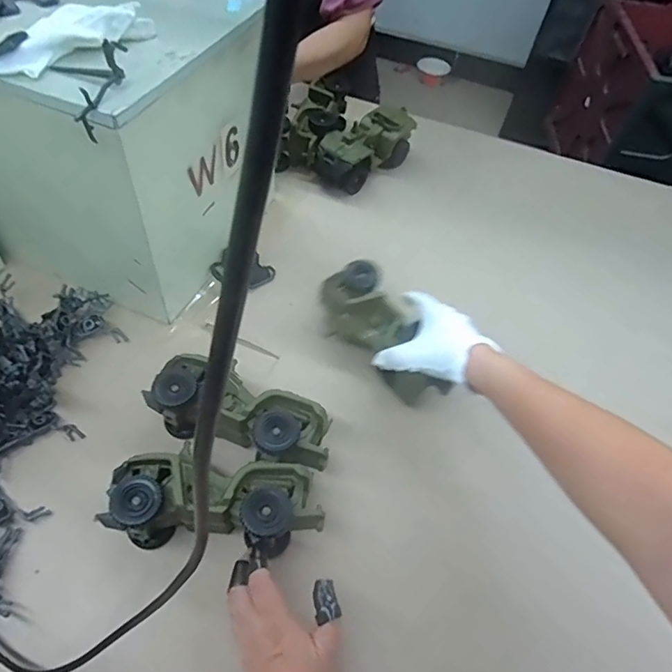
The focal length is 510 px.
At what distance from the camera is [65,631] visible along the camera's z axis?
16.74 inches

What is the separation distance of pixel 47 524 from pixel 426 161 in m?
0.781

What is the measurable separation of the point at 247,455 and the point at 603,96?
1122 mm

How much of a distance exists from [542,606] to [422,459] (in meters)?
0.169

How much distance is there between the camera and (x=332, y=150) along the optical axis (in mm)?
793

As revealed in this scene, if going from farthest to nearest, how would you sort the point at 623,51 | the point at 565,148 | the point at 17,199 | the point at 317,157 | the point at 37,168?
1. the point at 565,148
2. the point at 623,51
3. the point at 317,157
4. the point at 17,199
5. the point at 37,168

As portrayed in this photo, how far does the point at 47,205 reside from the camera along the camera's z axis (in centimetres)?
57.8

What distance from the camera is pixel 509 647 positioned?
45.1cm

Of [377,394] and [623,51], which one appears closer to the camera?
[377,394]

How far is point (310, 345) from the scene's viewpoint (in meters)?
0.642

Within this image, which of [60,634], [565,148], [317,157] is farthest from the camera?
[565,148]

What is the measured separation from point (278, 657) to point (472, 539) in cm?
21.7

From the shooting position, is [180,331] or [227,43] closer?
[227,43]

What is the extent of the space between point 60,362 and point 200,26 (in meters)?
0.402

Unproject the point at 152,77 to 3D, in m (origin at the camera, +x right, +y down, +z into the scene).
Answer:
(-0.171, -0.239, 0.469)

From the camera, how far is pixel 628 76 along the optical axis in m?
1.057

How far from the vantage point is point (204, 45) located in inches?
20.18

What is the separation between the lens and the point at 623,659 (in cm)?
43.1

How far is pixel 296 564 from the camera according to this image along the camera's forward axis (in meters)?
0.485

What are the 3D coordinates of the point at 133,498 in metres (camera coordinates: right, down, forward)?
(-0.178, 0.142, 0.433)

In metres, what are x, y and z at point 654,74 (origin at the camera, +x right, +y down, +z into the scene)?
(0.589, -0.486, 0.985)

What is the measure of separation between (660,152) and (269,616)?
3.777 ft

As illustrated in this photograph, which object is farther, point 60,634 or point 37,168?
point 37,168
